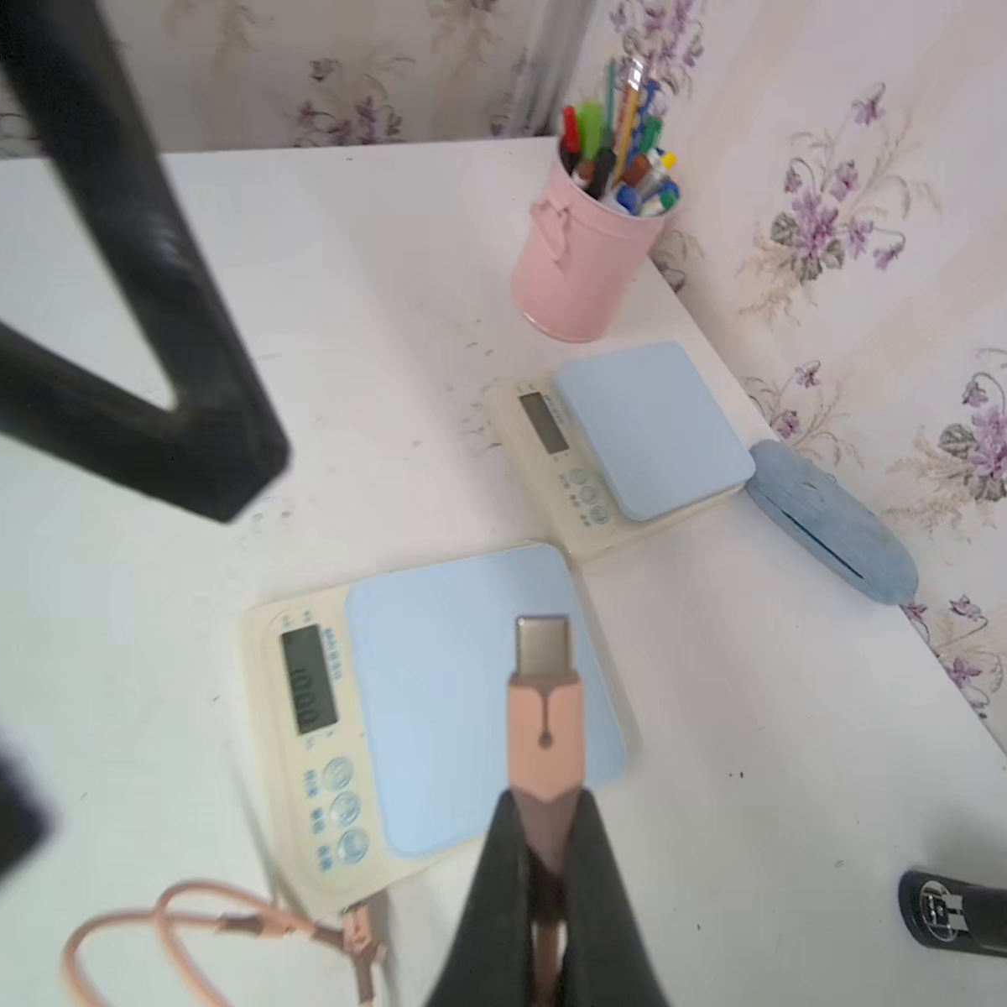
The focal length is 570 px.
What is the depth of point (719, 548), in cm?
42.2
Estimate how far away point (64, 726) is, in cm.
25.1
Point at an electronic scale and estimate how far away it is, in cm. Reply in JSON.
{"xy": [446, 714], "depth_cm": 27.4}
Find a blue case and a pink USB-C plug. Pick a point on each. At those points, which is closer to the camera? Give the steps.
Blue case: pixel (829, 531), depth ≈ 42.7 cm
Pink USB-C plug: pixel (542, 689), depth ≈ 7.6 cm
Comparison: 7.6 < 42.7
Closer: pink USB-C plug
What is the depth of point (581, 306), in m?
0.44
